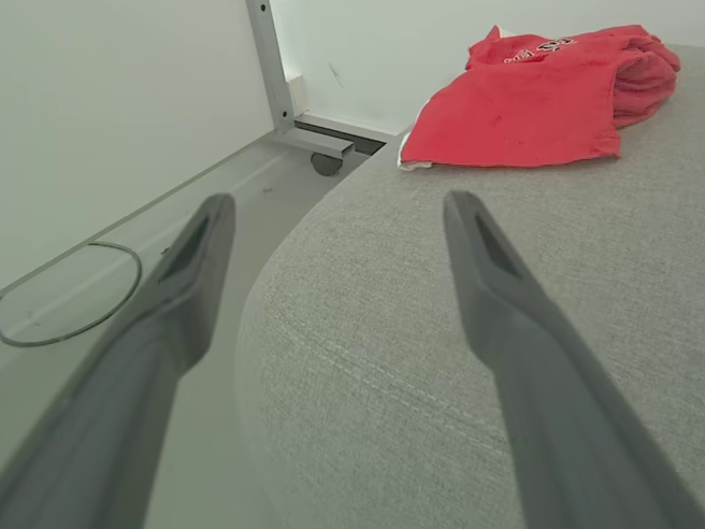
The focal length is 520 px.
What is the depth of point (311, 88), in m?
1.13
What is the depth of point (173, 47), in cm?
88.5
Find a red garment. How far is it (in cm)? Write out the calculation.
Pixel: (530, 113)
Endpoints: (433, 97), (670, 95)
Span in the image = √((670 - 433)² + (97 - 95)²) = 237 px
True span ≈ 17.5 cm
Depth = focal length × true span / span in the image = 520 × 17.5 / 237 = 38.4 cm
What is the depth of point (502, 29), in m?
0.81
